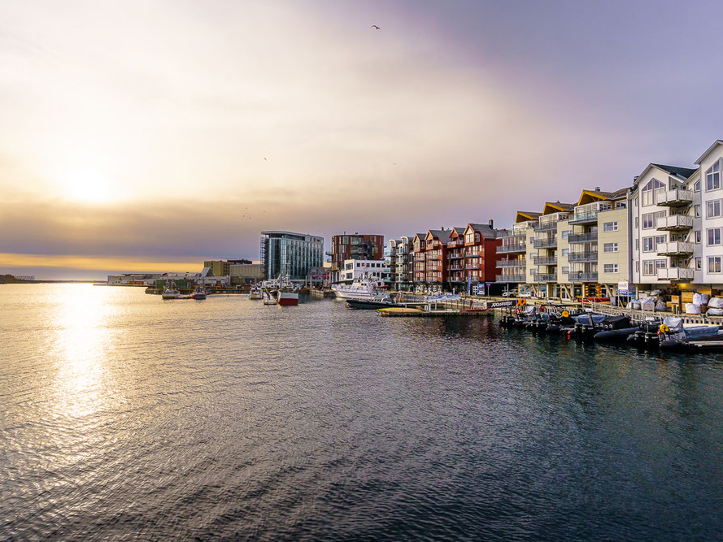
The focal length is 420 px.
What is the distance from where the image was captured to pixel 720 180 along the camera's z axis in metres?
58.1

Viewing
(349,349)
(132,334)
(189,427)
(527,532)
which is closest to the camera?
(527,532)

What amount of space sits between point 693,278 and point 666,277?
317 centimetres

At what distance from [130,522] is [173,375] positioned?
24758 millimetres

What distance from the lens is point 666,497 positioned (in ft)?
55.3

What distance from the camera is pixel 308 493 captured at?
56.5ft

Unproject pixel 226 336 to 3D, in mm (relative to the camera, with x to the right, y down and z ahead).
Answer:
(-20549, 10046, 64165)

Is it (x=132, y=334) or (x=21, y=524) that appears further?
(x=132, y=334)

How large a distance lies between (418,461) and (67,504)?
14741 millimetres

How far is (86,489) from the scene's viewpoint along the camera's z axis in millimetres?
17780

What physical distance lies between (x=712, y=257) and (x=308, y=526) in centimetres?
6786

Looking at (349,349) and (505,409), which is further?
(349,349)

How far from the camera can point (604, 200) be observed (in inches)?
3154

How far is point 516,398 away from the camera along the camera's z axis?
2994 centimetres

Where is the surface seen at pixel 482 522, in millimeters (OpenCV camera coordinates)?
(4348, 9051, 15318)

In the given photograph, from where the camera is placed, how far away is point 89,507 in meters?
16.4

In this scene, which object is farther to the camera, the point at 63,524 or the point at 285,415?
the point at 285,415

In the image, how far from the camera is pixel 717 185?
58623 mm

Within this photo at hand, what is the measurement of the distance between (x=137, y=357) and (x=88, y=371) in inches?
291

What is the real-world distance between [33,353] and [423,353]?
4756 centimetres

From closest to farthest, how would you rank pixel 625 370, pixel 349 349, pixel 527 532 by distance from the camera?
1. pixel 527 532
2. pixel 625 370
3. pixel 349 349

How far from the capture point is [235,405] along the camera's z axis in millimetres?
28960

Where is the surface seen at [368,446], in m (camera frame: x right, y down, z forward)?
(0.36, 9.07, 21.88)
